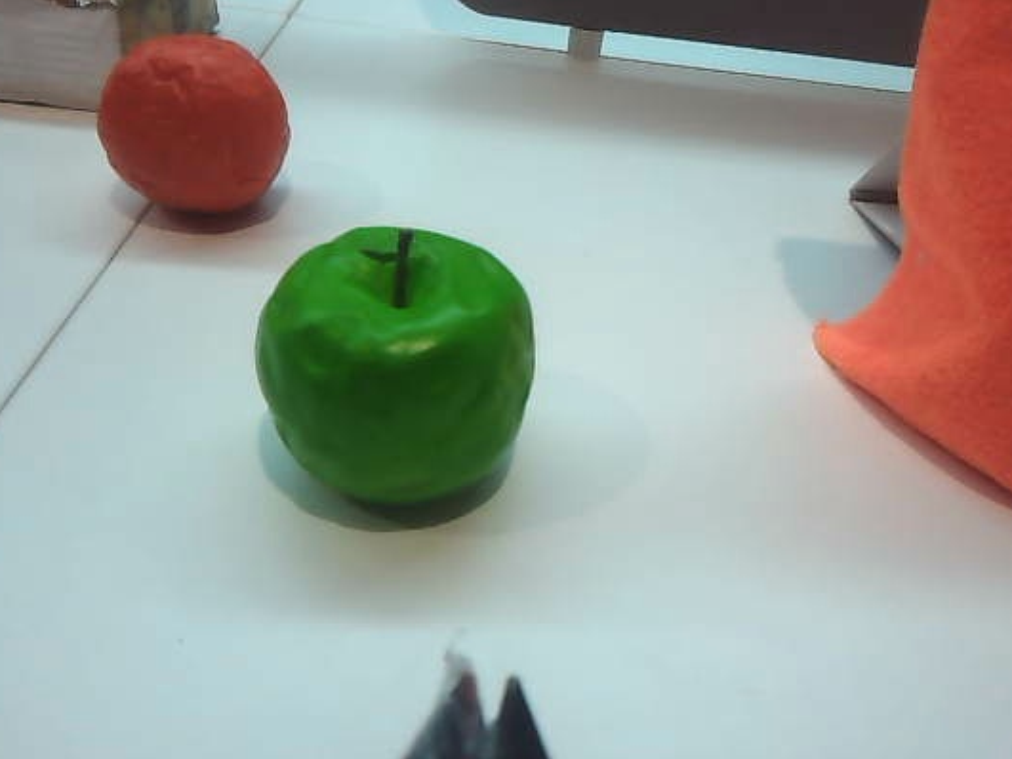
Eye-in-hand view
To fit around the apple, the fingers should spread 7.8 centimetres.
When the round fruit and the apple are compared by camera distance, the farther is the round fruit.
